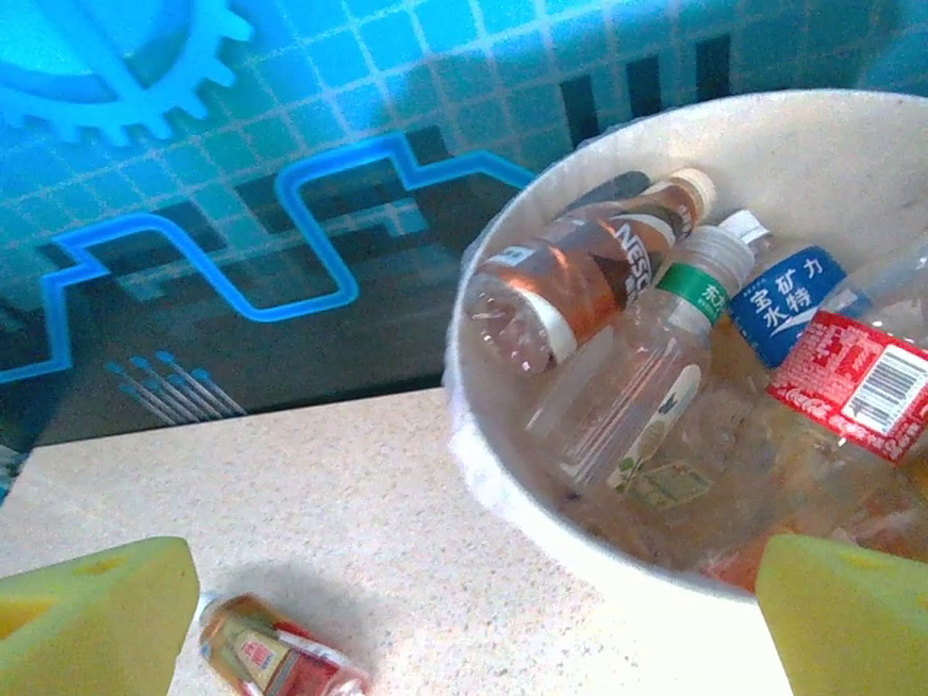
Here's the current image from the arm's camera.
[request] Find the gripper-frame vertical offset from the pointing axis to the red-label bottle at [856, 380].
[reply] The gripper's vertical error to the red-label bottle at [856, 380], expressed in its own frame, is 1.7 in down.
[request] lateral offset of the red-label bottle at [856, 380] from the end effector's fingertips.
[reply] The left/right gap between the gripper fingers and the red-label bottle at [856, 380] measures 6.4 in right.
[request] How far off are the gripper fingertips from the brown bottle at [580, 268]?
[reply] The gap from the gripper tips to the brown bottle at [580, 268] is around 7.2 in.
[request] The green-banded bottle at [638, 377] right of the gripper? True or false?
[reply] true
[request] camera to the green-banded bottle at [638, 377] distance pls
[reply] The green-banded bottle at [638, 377] lies at roughly 11.3 in from the camera.
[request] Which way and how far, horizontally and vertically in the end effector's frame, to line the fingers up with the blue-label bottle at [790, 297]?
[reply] The sideways and vertical offset from the gripper's axis to the blue-label bottle at [790, 297] is 6.8 in right and 1.4 in down.
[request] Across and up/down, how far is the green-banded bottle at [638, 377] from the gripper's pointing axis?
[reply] The alignment correction needed for the green-banded bottle at [638, 377] in the gripper's frame is 3.4 in right and 2.6 in down.
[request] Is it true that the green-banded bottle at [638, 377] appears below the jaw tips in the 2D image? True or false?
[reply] False.
